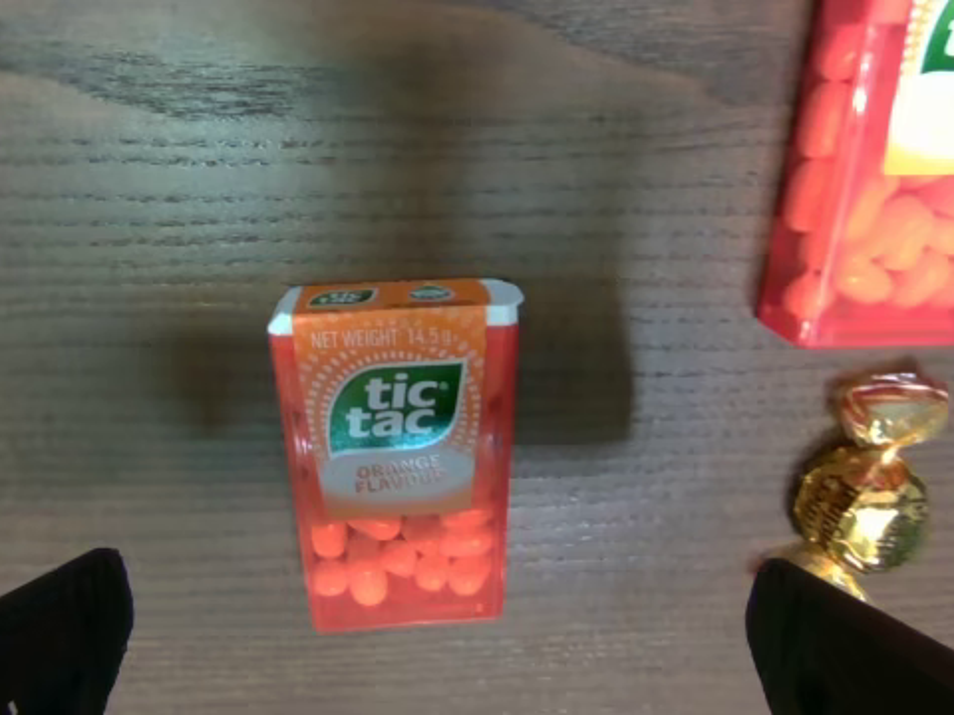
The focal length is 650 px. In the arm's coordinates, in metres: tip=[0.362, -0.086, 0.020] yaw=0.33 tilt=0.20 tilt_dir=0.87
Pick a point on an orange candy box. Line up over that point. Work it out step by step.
Orange candy box: at (400, 455)
Spot straight below the gripper: (417, 534)
Offset right in the image ~ -0.003 m
Offset up in the image ~ 0.017 m
Image right, in the arm's axes = (cos(yaw), sin(yaw)) = (cos(0.33), sin(0.33)) = (0.946, 0.324)
Image up, in the arm's axes = (-sin(yaw), cos(yaw)) = (-0.324, 0.946)
Move = offset right * image right + offset up * image up = -0.003 * (0.946, 0.324) + 0.017 * (-0.324, 0.946) = (-0.008, 0.015) m
Goal = tip + move = (0.362, -0.086) + (-0.008, 0.015) = (0.354, -0.071) m
Distance to move = sqrt((-0.008)**2 + 0.015**2) = 0.017 m
Lined up before the move (within 0.02 m)? 0.017 < 0.02, so yes
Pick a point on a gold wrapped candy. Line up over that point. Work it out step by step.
Gold wrapped candy: at (867, 479)
Spot straight below the gripper: (417, 534)
Offset right in the image ~ 0.085 m
Offset up in the image ~ 0.004 m
Image right, in the arm's axes = (cos(yaw), sin(yaw)) = (cos(0.33), sin(0.33)) = (0.946, 0.324)
Image up, in the arm's axes = (-sin(yaw), cos(yaw)) = (-0.324, 0.946)
Move = offset right * image right + offset up * image up = 0.085 * (0.946, 0.324) + 0.004 * (-0.324, 0.946) = (0.079, 0.031) m
Goal = tip + move = (0.362, -0.086) + (0.079, 0.031) = (0.441, -0.055) m
Distance to move = sqrt(0.079**2 + 0.031**2) = 0.085 m
Lined up before the move (within 0.02 m)? 0.085 >= 0.02, so no
